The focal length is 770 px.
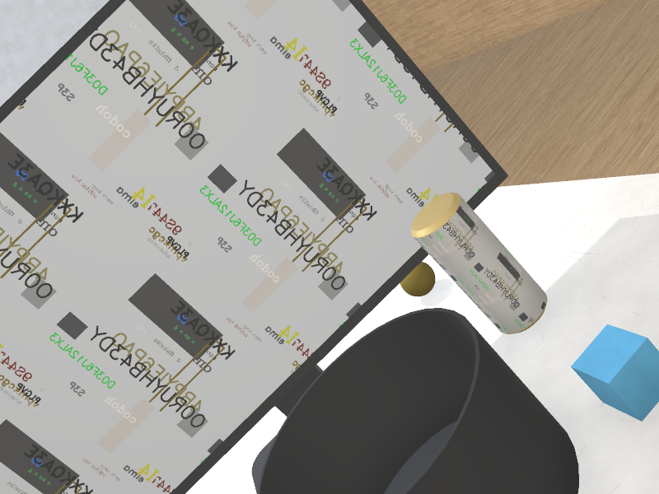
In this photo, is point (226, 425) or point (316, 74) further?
point (226, 425)

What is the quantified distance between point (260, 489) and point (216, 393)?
18.3 cm

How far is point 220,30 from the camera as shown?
2.160 feet

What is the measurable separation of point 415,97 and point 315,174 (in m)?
0.116

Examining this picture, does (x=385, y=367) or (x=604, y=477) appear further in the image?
(x=385, y=367)

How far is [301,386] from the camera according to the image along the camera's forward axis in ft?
2.487

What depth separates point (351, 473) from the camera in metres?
0.632

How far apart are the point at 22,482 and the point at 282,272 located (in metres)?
0.306

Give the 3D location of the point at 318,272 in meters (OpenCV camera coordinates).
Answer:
(-0.010, 0.024, 0.726)

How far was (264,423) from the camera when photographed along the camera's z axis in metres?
0.916

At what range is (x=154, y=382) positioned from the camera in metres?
0.713

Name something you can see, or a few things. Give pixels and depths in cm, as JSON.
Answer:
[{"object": "cube", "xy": [622, 370], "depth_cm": 50.0}, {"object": "can", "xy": [479, 263], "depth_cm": 64.7}, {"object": "ball", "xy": [419, 281], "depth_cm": 83.8}]

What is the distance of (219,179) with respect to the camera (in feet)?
2.251

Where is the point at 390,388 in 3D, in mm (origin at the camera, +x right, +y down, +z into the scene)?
(51, 117, 637)

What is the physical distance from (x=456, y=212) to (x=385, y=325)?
112 mm

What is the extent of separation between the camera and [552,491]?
1.599 feet

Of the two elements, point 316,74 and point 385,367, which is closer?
point 385,367

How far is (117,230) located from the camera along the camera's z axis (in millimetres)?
676
